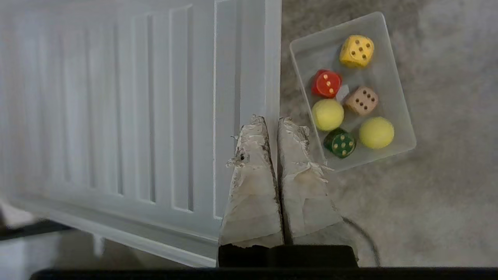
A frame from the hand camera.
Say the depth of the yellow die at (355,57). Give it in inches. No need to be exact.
19
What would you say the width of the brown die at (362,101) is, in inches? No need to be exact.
2
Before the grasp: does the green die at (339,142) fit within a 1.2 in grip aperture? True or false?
false
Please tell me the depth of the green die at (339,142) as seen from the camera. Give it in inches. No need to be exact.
20
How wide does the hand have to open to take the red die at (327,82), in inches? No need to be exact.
2
